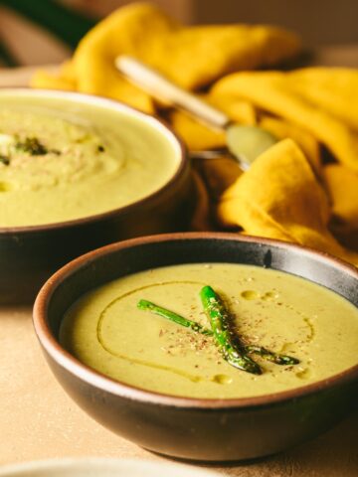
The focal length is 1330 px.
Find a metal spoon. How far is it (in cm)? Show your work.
Pixel: (199, 110)
Endpoints: (115, 59), (261, 152)
Span in the image = sqrt((261 - 115)^2 + (152 - 59)^2) = 173 px
Real span ≈ 11.4 cm
Depth = focal length * real span / span in the image = 1330 * 11.4 / 173 = 87.6 cm
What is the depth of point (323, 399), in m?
0.550
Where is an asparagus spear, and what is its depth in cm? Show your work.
Pixel: (209, 332)
Endpoints: (137, 304), (294, 364)
Span in the image = sqrt((294 - 137)^2 + (364 - 304)^2) = 168 px
Real span ≈ 7.7 cm
Depth = focal length * real span / span in the image = 1330 * 7.7 / 168 = 61.0 cm
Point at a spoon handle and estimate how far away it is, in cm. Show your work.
Pixel: (170, 92)
Endpoints: (115, 59), (227, 125)
Span in the image = sqrt((227 - 115)^2 + (125 - 59)^2) = 130 px
Real span ≈ 8.8 cm
Depth = focal length * real span / span in the image = 1330 * 8.8 / 130 = 90.0 cm
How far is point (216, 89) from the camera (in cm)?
94.6
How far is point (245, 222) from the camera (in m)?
0.740
